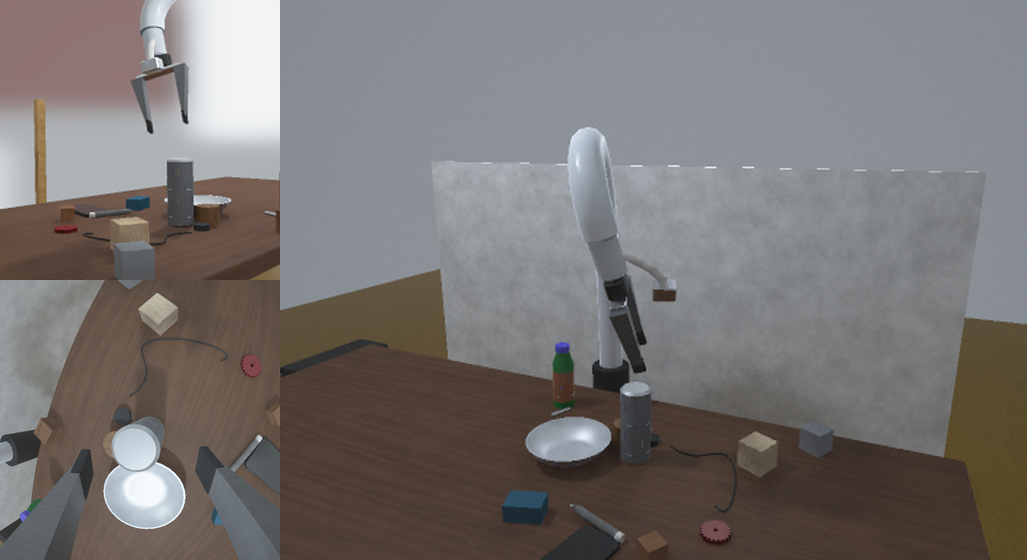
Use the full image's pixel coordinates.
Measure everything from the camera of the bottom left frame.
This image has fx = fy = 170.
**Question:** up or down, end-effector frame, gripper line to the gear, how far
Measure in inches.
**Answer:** up 2.6

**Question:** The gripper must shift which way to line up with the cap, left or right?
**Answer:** left

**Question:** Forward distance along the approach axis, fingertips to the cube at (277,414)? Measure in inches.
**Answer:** 4.5

